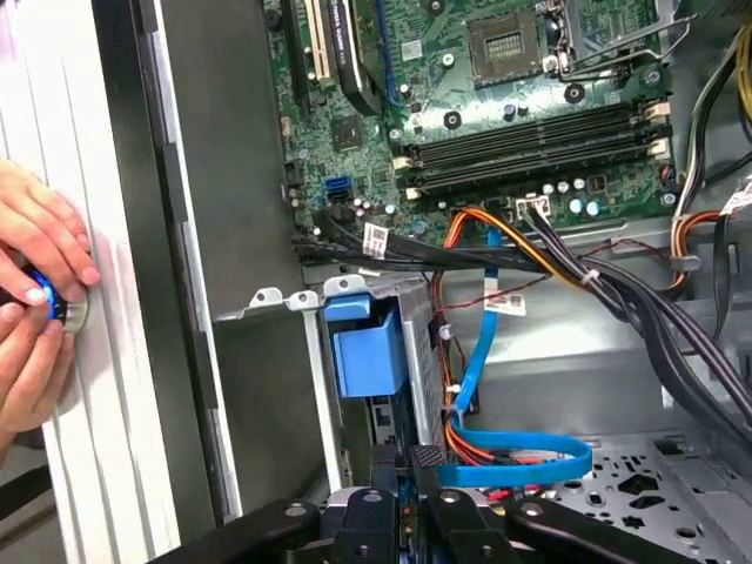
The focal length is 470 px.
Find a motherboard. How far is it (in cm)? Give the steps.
Location: (427, 108)
Opposite edges: (280, 121), (669, 121)
Size in the image = 669 − 280 = 389 px
Actual size ≈ 24.5 cm
Distance from the camera = focal length × actual size / size in the image = 470 × 24.5 / 389 = 29.6 cm
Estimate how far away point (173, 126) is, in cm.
18.4
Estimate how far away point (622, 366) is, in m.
0.30
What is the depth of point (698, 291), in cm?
25.4
